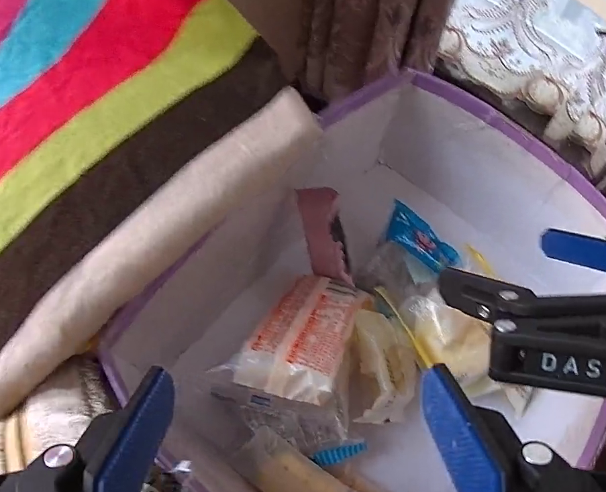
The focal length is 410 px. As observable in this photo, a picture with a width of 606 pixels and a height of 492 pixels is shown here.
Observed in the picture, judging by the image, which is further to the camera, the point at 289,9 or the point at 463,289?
the point at 289,9

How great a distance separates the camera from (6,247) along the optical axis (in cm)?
17.3

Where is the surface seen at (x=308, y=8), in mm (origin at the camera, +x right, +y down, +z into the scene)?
(13, -544, 835)

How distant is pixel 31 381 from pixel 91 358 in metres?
0.03

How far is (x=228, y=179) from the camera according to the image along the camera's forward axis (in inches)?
7.99

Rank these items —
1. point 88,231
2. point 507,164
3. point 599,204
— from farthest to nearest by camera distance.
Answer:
point 507,164, point 599,204, point 88,231

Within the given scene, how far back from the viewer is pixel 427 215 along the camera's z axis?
0.37 m

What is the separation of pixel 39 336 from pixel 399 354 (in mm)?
219

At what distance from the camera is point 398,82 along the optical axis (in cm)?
30.2

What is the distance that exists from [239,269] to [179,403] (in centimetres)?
10.7

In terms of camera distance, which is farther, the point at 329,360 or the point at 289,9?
the point at 289,9

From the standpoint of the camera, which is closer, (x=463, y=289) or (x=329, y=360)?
(x=463, y=289)

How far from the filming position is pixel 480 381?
283 mm

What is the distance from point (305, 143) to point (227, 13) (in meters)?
0.11

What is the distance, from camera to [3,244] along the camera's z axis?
0.17m

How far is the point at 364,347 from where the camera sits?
0.25 meters

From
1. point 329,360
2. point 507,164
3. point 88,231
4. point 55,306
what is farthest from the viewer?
point 507,164

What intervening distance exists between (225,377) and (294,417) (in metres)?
0.05

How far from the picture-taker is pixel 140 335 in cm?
21.4

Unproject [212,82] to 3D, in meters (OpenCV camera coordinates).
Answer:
(-0.055, -0.101, 0.236)

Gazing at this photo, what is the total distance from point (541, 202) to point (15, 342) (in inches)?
14.79

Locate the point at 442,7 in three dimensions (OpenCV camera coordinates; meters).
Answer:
(0.250, -0.433, 0.627)

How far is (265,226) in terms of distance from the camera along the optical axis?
11.36 inches
